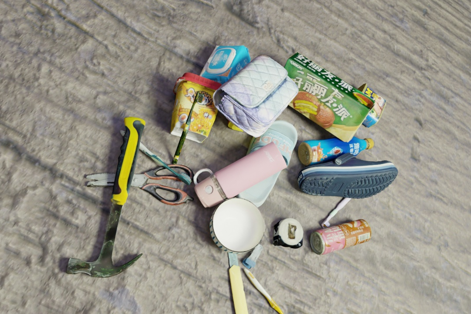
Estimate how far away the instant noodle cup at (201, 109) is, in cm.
90.0
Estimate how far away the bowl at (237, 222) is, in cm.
85.6
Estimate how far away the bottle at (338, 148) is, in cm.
104.3
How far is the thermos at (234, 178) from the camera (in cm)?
86.8
